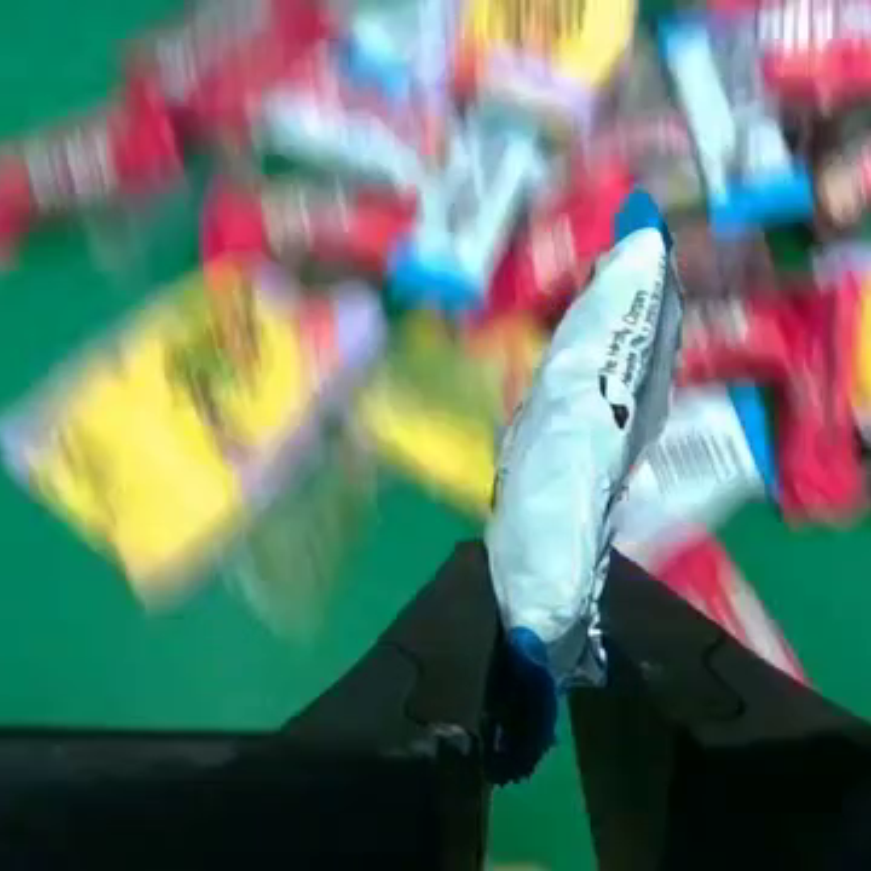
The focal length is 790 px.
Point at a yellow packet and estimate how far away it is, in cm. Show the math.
Pixel: (151, 446)
Opposite edges: (68, 521), (300, 298)
Apparent size = √((300 - 68)² + (521 - 298)²) = 322 px
True size ≈ 11.0 cm
Depth = focal length · true size / apparent size = 790 · 11.0 / 322 = 27.0 cm
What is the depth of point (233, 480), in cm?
26.5
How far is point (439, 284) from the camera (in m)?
0.271
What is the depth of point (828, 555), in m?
0.266
